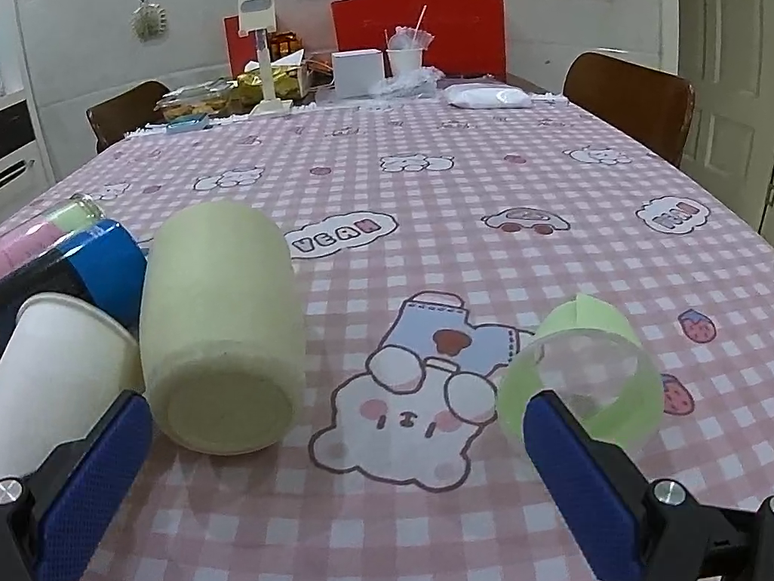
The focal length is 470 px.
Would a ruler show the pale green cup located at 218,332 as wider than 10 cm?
no
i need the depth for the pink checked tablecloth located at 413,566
5.3 in
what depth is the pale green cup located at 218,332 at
6.2 in
